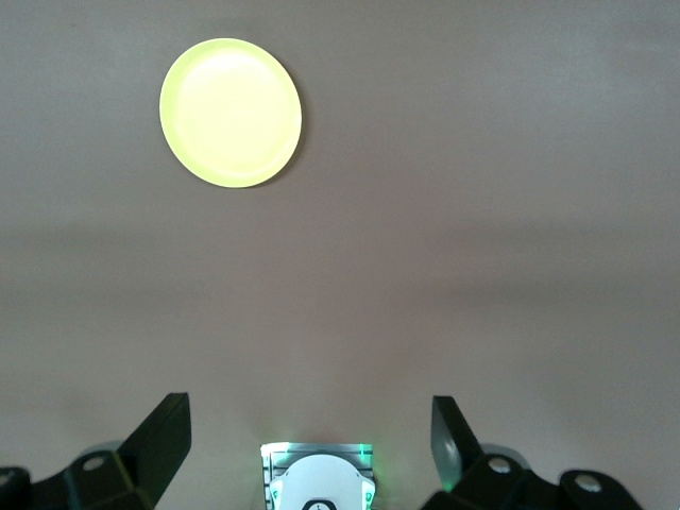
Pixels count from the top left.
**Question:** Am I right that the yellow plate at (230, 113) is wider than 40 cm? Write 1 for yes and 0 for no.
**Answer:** 0

